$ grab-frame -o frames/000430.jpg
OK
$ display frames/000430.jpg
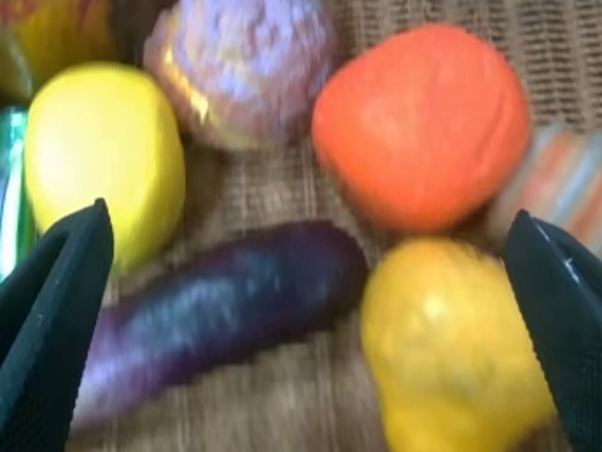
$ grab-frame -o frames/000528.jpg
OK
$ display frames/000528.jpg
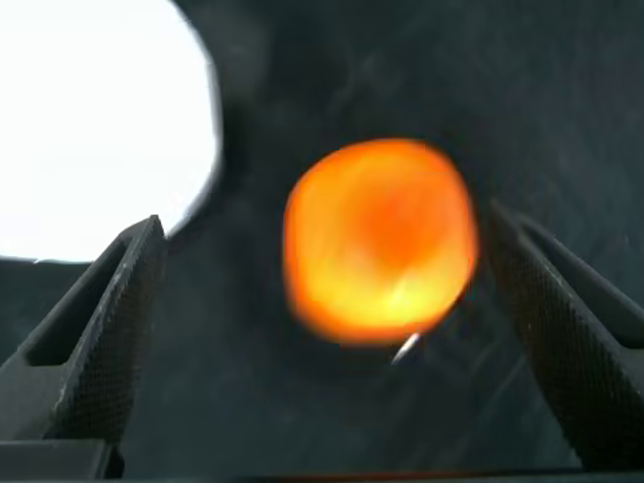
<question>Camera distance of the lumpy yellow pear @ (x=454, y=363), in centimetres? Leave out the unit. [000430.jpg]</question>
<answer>17.4</answer>
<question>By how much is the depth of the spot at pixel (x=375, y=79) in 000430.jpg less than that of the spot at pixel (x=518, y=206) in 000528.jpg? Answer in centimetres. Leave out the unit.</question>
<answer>4.1</answer>
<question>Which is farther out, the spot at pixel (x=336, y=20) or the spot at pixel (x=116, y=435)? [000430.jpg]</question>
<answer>spot at pixel (x=336, y=20)</answer>
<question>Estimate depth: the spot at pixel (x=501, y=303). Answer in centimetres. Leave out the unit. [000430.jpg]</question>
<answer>17.6</answer>
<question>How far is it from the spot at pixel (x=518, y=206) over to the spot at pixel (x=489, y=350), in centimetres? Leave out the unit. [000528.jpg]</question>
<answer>7.9</answer>
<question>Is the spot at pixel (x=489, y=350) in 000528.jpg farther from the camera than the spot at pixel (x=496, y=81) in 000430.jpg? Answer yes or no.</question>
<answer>yes</answer>
